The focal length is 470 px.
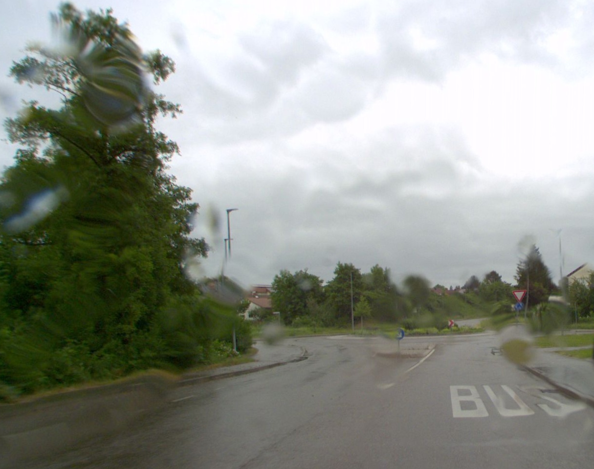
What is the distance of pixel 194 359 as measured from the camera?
63.8 feet

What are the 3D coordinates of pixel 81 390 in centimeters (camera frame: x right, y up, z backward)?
(-505, -387, -1314)

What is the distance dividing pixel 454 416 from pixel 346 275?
72743 mm

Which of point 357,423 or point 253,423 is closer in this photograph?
point 357,423

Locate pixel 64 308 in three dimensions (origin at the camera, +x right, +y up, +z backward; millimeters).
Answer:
(-7563, -2694, -19005)

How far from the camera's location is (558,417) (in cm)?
639

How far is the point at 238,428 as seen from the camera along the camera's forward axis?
7.57m

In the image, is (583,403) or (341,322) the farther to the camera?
(341,322)

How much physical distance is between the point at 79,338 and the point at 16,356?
4.97m

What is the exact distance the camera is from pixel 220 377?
1674cm

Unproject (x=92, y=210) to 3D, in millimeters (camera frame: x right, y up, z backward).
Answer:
(-6619, 595, -19443)

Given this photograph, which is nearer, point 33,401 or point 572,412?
point 572,412

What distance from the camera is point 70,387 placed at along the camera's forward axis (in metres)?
14.2

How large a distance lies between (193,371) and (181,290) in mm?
11805

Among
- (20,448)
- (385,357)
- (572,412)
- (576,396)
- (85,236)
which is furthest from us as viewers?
(385,357)

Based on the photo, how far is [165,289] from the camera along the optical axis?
1923 centimetres

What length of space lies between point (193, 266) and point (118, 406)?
20.6 meters

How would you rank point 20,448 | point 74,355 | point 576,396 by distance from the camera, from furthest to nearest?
1. point 74,355
2. point 576,396
3. point 20,448

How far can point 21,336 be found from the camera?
13.5 meters

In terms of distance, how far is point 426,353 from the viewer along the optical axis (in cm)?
2327

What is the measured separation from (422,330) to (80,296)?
29115 mm

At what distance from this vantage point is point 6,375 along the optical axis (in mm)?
12516

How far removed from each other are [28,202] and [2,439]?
34.2ft
